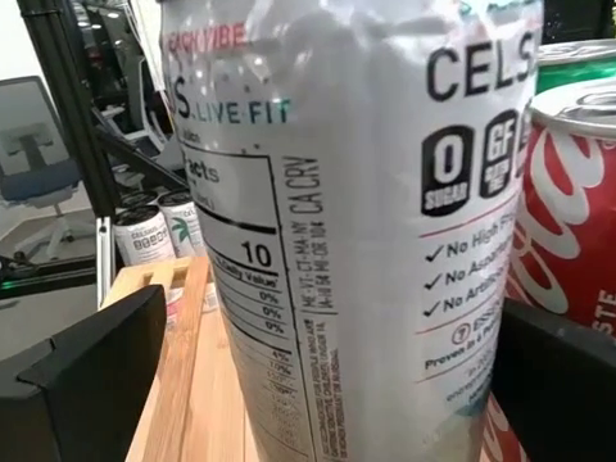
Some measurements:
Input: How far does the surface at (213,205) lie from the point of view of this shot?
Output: 6.2 cm
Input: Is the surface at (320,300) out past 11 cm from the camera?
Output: No
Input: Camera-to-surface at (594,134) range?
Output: 8.5 cm
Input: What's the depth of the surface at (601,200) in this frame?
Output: 8.4 cm
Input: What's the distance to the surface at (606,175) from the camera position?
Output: 8.4 cm
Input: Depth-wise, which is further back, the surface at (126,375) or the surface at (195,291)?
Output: The surface at (195,291)
